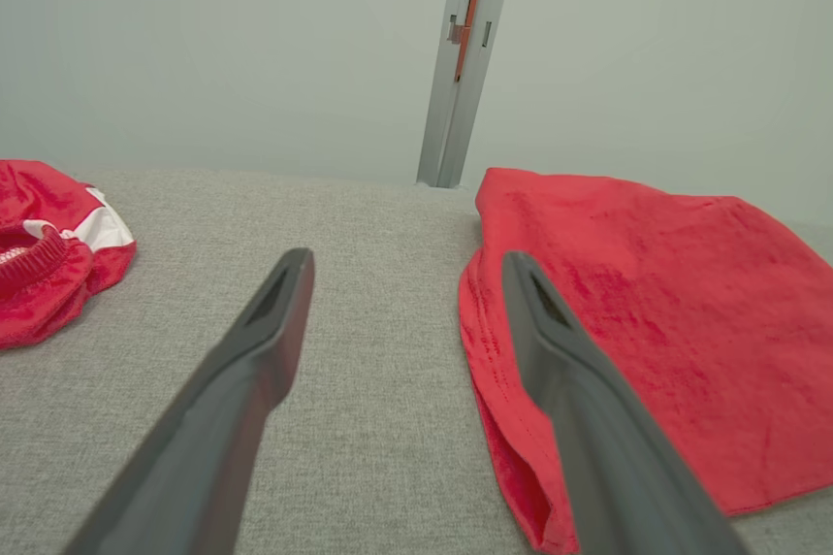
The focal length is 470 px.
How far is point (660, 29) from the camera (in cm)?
71.1
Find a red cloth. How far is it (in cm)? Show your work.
Position in the image: (752, 348)
Edges: (678, 196), (752, 509)
Size in the image = √((752 - 678)² + (509 - 196)²) = 322 px
Physical size ≈ 17.4 cm
Distance = focal length × physical size / size in the image = 470 × 17.4 / 322 = 25.4 cm
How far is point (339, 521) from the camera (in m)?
0.188
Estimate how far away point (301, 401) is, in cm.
23.1
